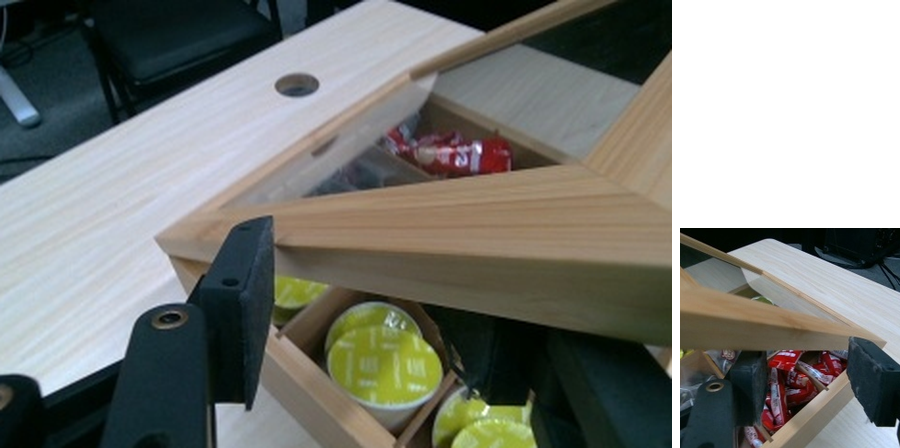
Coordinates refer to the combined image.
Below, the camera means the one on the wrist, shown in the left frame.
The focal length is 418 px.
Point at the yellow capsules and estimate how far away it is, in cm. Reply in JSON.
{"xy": [383, 358], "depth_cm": 19.9}
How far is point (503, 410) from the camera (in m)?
0.196
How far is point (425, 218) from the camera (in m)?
0.083
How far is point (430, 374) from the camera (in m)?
0.191
